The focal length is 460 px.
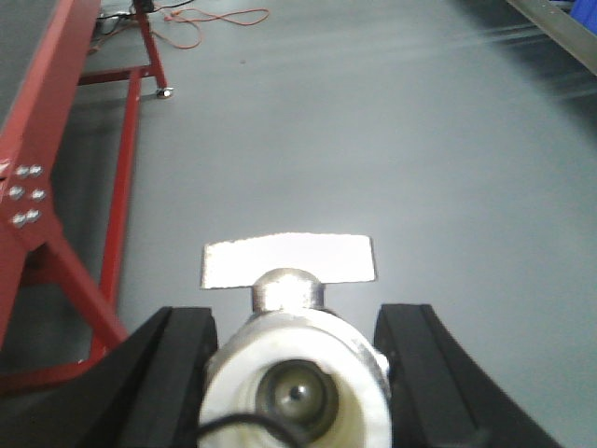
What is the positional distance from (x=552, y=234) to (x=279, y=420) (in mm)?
1548

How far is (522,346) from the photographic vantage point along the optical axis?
3.949 feet

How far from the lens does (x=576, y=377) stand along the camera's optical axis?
44.99 inches

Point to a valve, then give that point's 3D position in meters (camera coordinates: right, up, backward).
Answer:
[299,372], at (0.003, -0.046, -0.125)

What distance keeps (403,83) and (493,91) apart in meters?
0.369

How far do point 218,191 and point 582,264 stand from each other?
1.164 m

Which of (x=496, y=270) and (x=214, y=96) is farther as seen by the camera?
(x=214, y=96)

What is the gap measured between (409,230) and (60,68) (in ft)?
3.520

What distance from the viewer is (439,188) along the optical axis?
1595 mm

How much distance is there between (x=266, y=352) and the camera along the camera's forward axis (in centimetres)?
11.5

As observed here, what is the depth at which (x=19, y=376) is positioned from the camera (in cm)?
111.9

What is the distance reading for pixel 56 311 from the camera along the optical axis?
133.7 cm

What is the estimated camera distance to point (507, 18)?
7.656 ft

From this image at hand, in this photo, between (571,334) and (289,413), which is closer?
(289,413)

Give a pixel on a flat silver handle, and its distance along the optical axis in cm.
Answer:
[289, 261], 24.3 cm

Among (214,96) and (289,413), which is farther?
(214,96)

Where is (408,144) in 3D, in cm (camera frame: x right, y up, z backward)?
(46.0, 22.3, -175.5)

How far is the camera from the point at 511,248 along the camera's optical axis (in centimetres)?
141.0

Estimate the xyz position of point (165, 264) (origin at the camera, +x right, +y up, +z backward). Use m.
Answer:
(-0.380, -0.193, -1.445)
